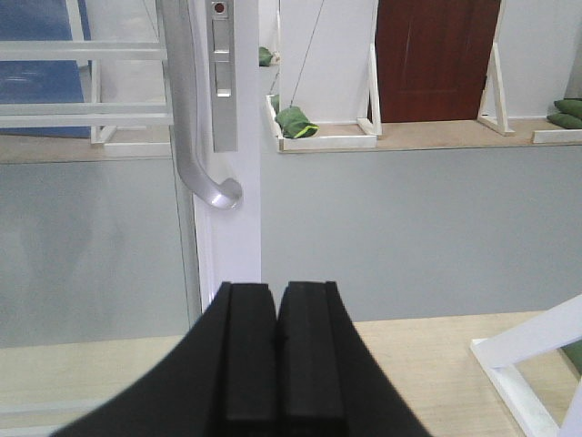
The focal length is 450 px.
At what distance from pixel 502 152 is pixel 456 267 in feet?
4.862

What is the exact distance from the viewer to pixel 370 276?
1682 mm

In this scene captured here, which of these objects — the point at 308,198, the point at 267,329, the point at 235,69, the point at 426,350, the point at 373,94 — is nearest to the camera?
the point at 267,329

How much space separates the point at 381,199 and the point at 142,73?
1961 mm

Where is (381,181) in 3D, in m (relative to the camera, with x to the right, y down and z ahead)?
(0.550, -0.102, 2.490)

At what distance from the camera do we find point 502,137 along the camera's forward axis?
311.6cm

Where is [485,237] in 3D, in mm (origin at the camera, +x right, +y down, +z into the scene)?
(870, 159, 1942)

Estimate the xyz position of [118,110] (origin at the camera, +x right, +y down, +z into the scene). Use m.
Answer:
(-0.161, -0.088, 0.445)

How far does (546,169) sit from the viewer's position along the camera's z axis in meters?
2.628

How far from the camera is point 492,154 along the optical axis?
2.859m

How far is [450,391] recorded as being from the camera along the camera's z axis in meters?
1.121

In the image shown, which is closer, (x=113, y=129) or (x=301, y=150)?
(x=113, y=129)

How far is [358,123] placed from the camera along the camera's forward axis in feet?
11.194

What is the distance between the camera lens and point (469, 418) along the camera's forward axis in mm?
1052

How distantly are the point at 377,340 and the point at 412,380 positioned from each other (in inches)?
6.03

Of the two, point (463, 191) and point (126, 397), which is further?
point (463, 191)

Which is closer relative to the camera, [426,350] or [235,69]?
[235,69]

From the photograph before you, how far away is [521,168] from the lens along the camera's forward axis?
264.9cm

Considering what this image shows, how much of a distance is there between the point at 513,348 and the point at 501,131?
8.100ft

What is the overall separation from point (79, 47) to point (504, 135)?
3.228m

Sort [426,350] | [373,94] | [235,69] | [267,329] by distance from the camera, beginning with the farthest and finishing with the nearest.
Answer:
1. [373,94]
2. [426,350]
3. [235,69]
4. [267,329]

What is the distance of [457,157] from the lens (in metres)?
2.812

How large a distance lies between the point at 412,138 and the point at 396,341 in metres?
2.107
